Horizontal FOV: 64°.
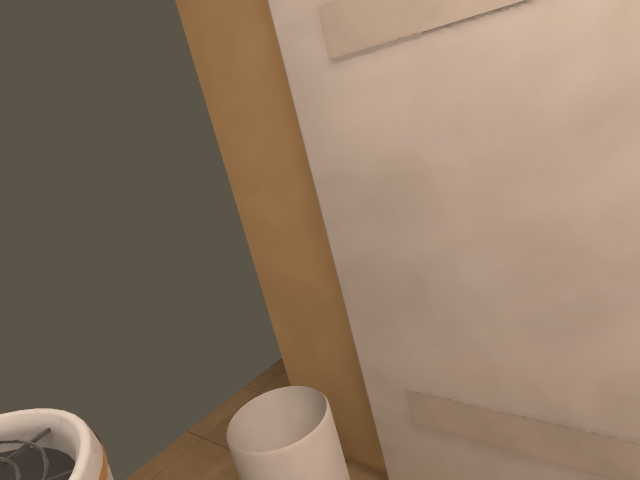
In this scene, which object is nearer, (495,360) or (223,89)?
(495,360)

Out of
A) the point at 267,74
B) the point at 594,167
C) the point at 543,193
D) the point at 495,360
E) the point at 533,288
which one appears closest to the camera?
the point at 594,167

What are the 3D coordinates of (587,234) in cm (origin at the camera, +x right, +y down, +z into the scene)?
(65.0, -1.3, 123.9)

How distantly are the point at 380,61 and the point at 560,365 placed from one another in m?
0.98

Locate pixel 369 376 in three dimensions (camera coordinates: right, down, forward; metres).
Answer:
(0.187, 0.516, 1.928)

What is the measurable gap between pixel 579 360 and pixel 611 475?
0.36 m

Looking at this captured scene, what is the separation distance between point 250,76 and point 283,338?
3.875 ft

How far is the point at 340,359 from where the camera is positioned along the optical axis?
218.7 cm

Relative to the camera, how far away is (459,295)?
153.8cm

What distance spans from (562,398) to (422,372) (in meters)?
0.45

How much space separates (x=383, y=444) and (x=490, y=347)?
2.421ft

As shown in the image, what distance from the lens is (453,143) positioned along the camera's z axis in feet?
4.50

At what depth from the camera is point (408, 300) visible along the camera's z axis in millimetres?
1671

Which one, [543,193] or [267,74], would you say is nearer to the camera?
[543,193]

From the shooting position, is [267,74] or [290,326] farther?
[290,326]

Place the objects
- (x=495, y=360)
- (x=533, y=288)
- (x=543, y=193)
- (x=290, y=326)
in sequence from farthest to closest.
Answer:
(x=290, y=326)
(x=495, y=360)
(x=533, y=288)
(x=543, y=193)

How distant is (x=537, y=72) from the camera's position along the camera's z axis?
1.18m

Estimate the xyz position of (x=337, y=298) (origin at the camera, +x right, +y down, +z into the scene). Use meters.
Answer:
(0.071, 0.236, 2.059)

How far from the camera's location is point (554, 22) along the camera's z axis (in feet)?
3.67

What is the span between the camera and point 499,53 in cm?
121.4

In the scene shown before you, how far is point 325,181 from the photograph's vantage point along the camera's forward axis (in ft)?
5.60

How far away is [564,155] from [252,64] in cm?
116.0

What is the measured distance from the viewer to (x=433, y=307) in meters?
1.62
